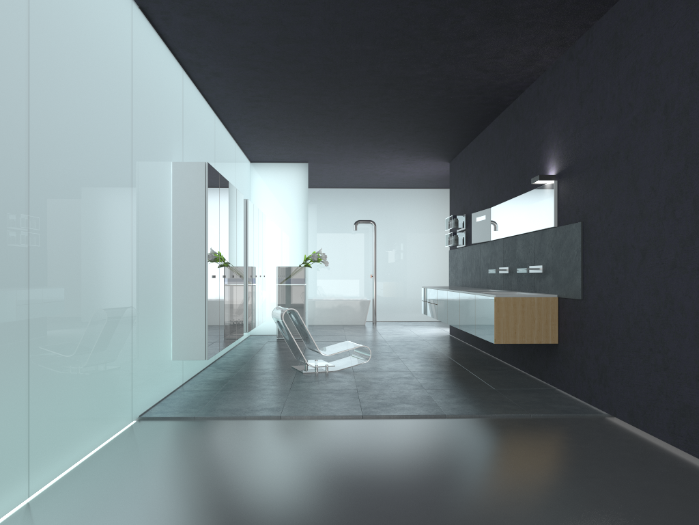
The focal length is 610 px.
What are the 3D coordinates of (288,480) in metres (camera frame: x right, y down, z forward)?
(-0.39, 1.32, 3.90)

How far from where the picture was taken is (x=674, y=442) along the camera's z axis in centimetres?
459

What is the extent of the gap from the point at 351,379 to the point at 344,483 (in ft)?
12.4

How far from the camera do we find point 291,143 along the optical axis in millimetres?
11361

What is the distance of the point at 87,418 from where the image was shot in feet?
14.5

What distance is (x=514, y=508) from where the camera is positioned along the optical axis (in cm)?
345

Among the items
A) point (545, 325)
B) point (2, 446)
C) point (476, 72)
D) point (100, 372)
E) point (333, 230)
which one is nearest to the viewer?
point (2, 446)

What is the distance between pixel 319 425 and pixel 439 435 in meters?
1.06

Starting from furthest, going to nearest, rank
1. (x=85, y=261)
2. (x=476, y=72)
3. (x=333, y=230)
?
(x=333, y=230), (x=476, y=72), (x=85, y=261)

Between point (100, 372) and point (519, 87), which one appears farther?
point (519, 87)

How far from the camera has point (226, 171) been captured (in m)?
10.3

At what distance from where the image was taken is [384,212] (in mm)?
17158

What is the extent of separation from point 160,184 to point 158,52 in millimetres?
1349

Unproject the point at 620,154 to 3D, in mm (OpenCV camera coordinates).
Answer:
(2439, -1085, 5439)

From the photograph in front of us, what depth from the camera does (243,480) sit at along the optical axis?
3917 millimetres

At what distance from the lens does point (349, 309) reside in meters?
15.9

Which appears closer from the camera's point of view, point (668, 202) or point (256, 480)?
point (256, 480)

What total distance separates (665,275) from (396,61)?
12.8 feet

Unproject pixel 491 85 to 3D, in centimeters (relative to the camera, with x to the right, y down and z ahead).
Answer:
(185, -248, 790)

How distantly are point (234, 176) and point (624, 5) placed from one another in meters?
7.34

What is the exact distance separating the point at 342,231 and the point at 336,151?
5163 mm

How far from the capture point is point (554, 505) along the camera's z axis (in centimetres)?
349

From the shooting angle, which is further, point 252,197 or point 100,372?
point 252,197
